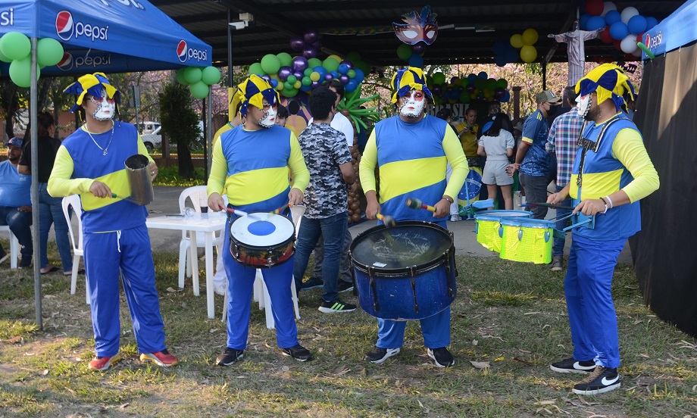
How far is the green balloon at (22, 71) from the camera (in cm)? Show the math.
Edge pixels: (28, 55), (28, 87)
True span ≈ 22.8 cm
Span in the image = 87 - 55 = 32 px
Focal length ≈ 700 px
Distance from the camera = focal length · true span / span in the image = 700 · 22.8 / 32 = 498.8 cm
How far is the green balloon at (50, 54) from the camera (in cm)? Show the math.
Edge pixels: (50, 38), (50, 66)
True span ≈ 20.6 cm
Span in the image = 66 - 38 = 28 px
Distance from the camera = focal length · true span / span in the image = 700 · 20.6 / 28 = 515.0 cm
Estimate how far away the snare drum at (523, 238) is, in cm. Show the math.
Edge pixels: (501, 240), (553, 240)
True span ≈ 29.1 cm
Span in the image = 553 - 501 = 52 px
Distance from the camera = focal length · true span / span in the image = 700 · 29.1 / 52 = 391.7 cm
